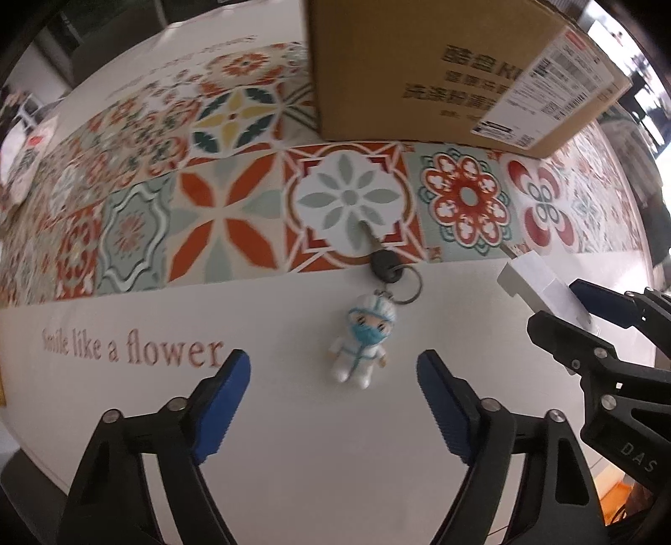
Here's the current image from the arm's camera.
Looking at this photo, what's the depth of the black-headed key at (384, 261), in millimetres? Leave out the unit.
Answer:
154
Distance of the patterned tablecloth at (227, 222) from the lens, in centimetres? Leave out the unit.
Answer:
16.3
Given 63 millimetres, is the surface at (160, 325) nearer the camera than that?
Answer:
No.
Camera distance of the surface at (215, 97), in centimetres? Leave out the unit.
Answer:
18.6
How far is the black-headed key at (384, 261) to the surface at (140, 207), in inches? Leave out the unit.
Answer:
7.9
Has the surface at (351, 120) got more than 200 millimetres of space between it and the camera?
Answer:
No.
